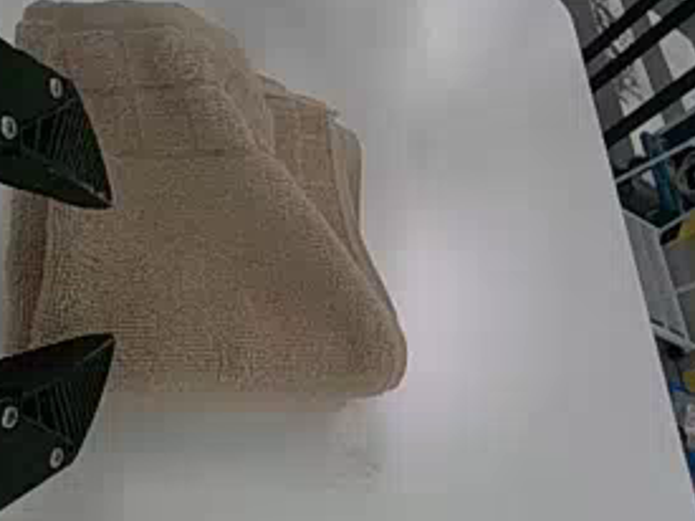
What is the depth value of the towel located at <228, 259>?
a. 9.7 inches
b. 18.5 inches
a. 9.7 inches

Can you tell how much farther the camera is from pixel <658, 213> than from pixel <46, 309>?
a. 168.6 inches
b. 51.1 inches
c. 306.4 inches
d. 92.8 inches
d. 92.8 inches

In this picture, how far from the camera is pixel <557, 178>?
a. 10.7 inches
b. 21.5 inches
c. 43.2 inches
b. 21.5 inches

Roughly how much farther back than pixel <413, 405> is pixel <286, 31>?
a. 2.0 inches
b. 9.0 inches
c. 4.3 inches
c. 4.3 inches

